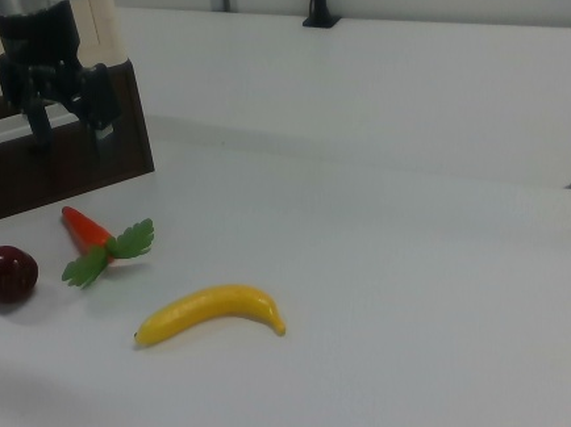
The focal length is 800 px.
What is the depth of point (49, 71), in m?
0.803
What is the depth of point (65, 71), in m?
0.789
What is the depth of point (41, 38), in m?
0.762
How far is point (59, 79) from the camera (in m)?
0.800
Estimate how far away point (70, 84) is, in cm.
79.6
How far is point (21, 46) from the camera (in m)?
0.766
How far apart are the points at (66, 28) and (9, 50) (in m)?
0.059
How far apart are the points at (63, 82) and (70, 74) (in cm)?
1.4
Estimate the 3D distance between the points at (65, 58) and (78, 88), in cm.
4.2
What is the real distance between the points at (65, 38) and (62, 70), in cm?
3.2
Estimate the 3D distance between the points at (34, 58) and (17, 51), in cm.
1.8
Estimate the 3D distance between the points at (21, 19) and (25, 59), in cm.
4.0
